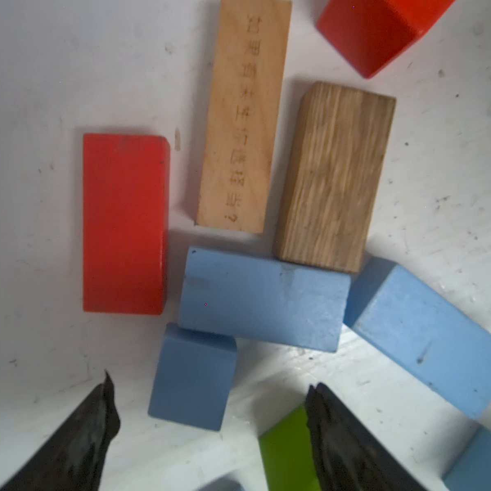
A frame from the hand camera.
Turn the picture a quarter turn counterclockwise: would the small blue cube at (190, 373) be below or above the blue bar at (264, 297)?

below

If a tracker's offset is estimated x minus true x (rightward positive), and it put the estimate on the small blue cube at (190, 373) when the truth was the blue bar at (264, 297), is the offset positive or negative?

negative

The red bar at (123, 221) would end up on which side, right or left, if the picture were turned through 180°?

right

